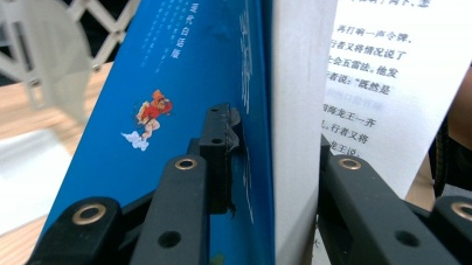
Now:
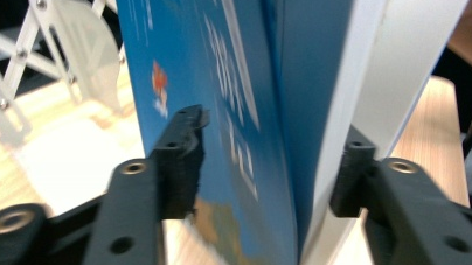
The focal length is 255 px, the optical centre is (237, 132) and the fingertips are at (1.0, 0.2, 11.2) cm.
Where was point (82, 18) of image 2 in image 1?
[56, 18]
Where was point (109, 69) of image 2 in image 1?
[79, 76]
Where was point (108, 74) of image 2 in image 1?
[77, 81]
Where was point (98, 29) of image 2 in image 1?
[73, 33]
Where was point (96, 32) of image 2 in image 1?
[70, 35]
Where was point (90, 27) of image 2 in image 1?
[64, 29]
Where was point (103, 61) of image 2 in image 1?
[74, 67]
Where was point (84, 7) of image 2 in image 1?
[59, 7]
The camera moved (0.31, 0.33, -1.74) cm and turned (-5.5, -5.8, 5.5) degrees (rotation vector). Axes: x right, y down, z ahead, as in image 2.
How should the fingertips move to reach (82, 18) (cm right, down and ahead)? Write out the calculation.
In image 1: (56, 18)
Lens distortion: small
Without the rotation = (56, 18) rotated by (5.5, 5.8, -5.5) degrees = (75, 13)
Parallax in x = 75 - 82 = -7 px, too small to triangulate
Depth ≈ 26.8 cm
Right of the camera ≈ -16.5 cm
Down from the camera ≈ -12.2 cm
From the fingertips = (right, down, depth) - fingertips = (-16.5, -12.2, 26.8) - (1.0, 0.2, 11.2) = (-17.5, -12.4, 15.6) cm
Would closing now pinch that exact spot? no
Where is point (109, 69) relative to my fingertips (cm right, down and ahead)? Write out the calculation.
In image 1: (79, 76)
Lens distortion: small
Without the rotation = (79, 76) rotated by (5.5, 5.8, -5.5) degrees = (104, 68)
Parallax in x = 104 - 109 = -5 px, too small to triangulate
Depth ≈ 28.9 cm
Right of the camera ≈ -14.7 cm
Down from the camera ≈ -7.2 cm
From the fingertips = (right, down, depth) - fingertips = (-14.7, -7.2, 28.9) - (1.0, 0.2, 11.2) = (-15.7, -7.4, 17.7) cm
Would closing now pinch that exact spot? no
